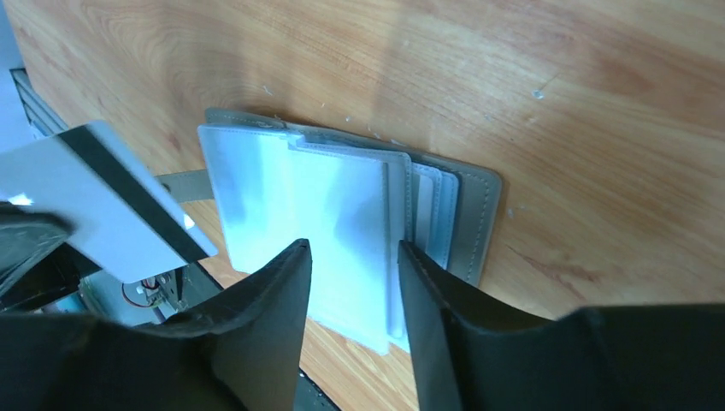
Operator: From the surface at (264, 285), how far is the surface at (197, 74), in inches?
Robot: 6.8 inches
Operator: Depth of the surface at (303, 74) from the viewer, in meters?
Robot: 0.163 meters
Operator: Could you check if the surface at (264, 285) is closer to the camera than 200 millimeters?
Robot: Yes
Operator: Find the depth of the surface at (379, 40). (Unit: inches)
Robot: 5.2 inches
